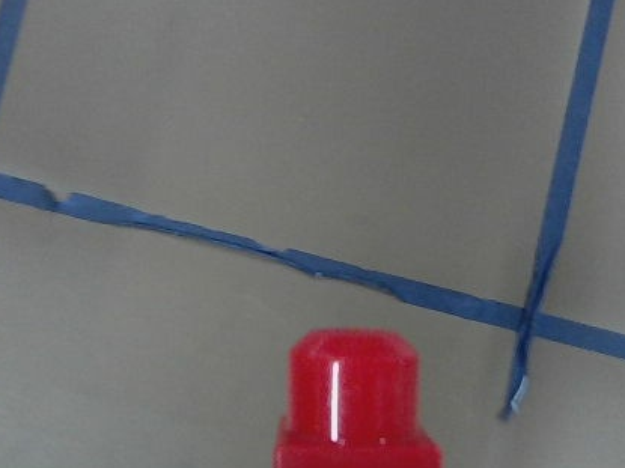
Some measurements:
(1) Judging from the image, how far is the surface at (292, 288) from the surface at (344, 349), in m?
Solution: Roughly 0.151 m
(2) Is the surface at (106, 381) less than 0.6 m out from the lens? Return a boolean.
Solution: True
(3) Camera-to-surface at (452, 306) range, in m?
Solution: Roughly 0.288 m
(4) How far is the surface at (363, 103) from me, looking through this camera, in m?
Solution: Roughly 0.295 m
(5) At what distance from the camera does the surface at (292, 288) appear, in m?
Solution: Roughly 0.285 m
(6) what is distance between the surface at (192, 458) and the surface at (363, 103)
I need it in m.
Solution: Roughly 0.161 m
